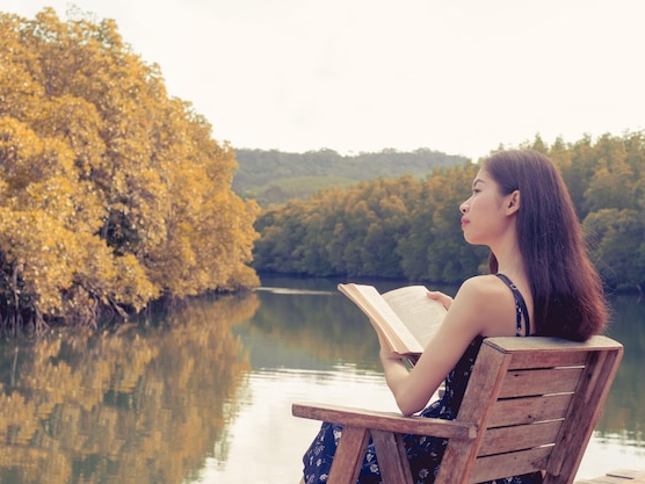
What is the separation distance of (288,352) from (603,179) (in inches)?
1530

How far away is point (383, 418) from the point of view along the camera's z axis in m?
2.29

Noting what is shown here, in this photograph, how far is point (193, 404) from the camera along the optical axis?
1094 cm

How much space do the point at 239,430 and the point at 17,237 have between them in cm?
850

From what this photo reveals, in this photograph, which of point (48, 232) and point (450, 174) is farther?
point (450, 174)

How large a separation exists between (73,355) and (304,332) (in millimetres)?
6486

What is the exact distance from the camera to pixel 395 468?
7.75 feet

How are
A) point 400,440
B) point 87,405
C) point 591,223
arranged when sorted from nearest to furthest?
point 400,440 → point 87,405 → point 591,223

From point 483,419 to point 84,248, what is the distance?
58.9 feet

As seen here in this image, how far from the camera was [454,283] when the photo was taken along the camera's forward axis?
189ft

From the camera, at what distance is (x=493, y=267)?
9.23 ft

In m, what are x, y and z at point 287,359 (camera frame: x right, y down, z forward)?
(-0.57, 1.89, 15.79)

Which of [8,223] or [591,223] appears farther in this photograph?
[591,223]

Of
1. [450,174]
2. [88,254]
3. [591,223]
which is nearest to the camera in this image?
[88,254]

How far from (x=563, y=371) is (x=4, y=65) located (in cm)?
1860

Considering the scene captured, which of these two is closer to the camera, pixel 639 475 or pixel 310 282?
pixel 639 475

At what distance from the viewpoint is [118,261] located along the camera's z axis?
2156 centimetres

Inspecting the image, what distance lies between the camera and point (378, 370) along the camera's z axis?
47.7 ft

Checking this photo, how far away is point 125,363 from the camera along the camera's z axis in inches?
565

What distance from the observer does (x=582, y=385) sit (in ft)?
8.32

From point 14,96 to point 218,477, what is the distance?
1342cm

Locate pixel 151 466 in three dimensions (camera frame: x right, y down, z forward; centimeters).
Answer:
(-138, 180, 789)

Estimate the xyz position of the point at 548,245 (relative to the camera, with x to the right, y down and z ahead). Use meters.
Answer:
(0.56, 0.01, 2.41)
